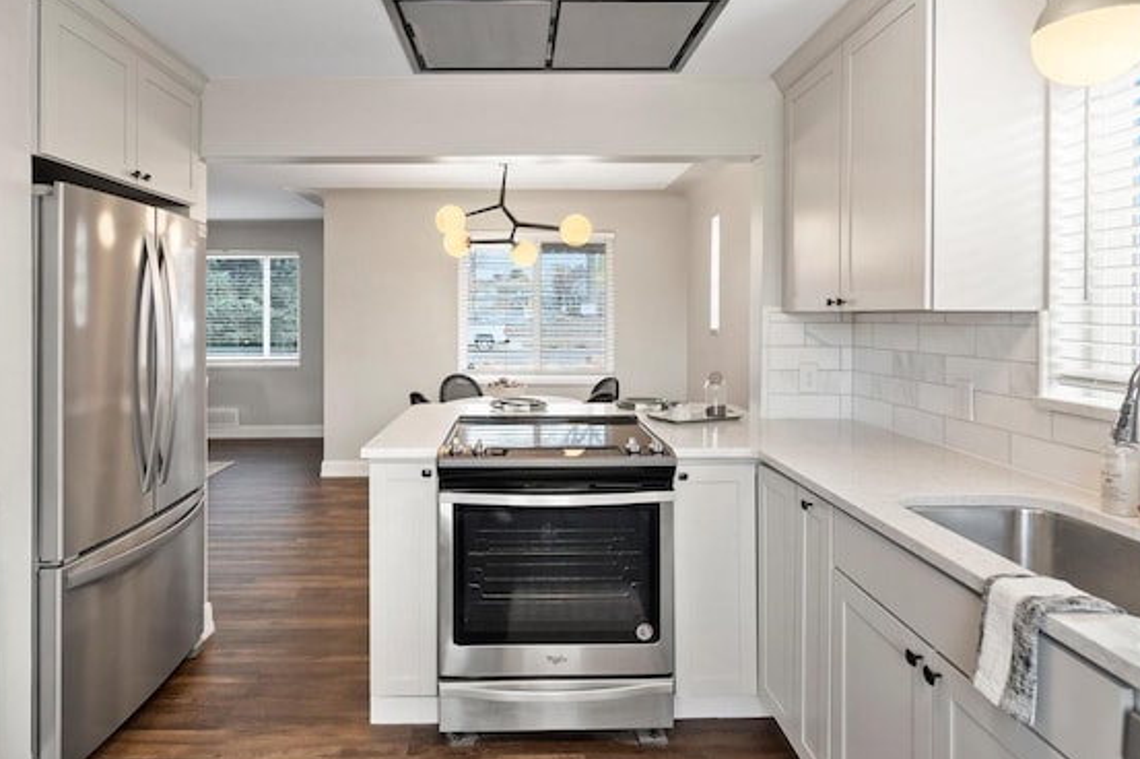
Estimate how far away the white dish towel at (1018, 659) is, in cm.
113.3
